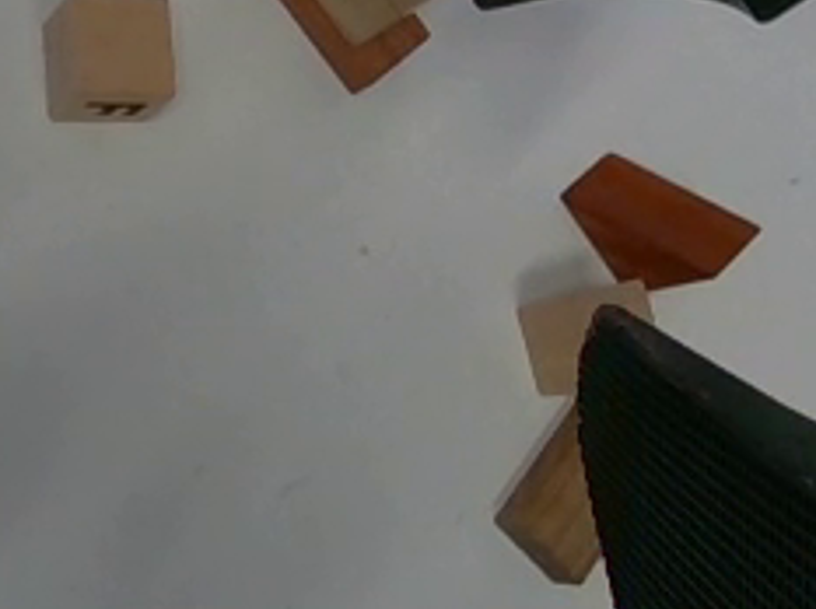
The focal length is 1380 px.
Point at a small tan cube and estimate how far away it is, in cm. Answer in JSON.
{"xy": [113, 71], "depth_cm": 38.3}
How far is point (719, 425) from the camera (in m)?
0.106
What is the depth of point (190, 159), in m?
0.418
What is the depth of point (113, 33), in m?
0.386
